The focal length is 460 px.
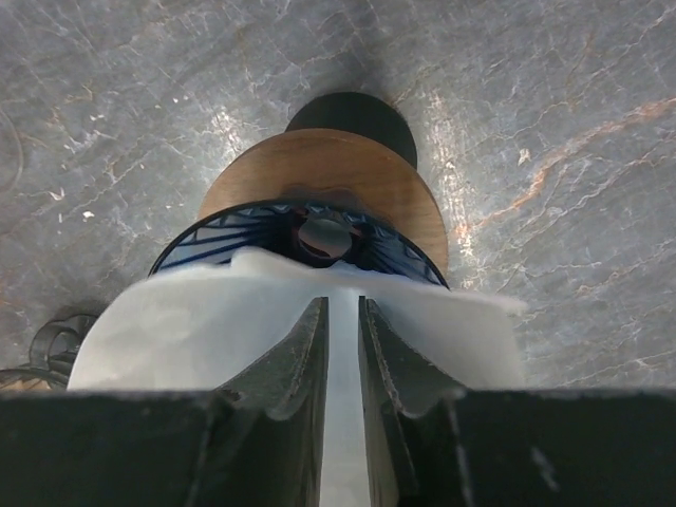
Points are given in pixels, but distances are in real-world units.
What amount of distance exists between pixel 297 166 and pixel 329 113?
13.0 cm

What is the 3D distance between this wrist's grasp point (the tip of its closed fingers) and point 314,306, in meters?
0.020

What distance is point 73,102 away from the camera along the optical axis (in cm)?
30.5

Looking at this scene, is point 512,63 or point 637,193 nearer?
point 512,63

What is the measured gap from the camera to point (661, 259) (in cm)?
32.1

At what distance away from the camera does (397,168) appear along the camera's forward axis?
0.153 meters

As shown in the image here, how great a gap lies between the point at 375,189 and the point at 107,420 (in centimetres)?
12.6

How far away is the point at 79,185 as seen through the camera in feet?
1.092

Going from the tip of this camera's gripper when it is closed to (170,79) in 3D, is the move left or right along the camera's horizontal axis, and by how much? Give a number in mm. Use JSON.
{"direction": "left", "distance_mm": 108}

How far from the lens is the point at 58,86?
0.984 ft

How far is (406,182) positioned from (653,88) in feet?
0.713

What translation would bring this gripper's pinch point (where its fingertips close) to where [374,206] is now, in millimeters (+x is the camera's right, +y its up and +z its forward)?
(11, 34, 3)

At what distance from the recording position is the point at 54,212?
346 mm

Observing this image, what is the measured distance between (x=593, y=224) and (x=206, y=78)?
0.912ft

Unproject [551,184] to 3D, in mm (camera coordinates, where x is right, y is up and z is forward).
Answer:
(144, 47, 302)

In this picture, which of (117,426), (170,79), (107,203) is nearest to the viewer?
(117,426)

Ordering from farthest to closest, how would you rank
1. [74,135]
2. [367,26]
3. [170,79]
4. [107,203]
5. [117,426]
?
[107,203] → [74,135] → [170,79] → [367,26] → [117,426]

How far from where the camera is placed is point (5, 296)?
389mm

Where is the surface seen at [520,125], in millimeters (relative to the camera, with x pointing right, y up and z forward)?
(116, 82, 286)

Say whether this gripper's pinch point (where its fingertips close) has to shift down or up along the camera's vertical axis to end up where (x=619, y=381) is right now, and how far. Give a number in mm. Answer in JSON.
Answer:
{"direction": "down", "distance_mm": 91}

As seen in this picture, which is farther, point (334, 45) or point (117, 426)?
point (334, 45)

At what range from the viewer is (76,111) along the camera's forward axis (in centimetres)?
30.7

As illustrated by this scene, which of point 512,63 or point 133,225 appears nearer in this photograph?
point 512,63

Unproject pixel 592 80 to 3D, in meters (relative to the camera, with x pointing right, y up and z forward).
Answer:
(0.154, 0.105, 0.270)

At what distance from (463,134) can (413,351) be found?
0.227 m

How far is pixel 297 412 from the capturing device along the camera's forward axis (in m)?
0.063

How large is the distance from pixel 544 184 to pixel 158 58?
263mm
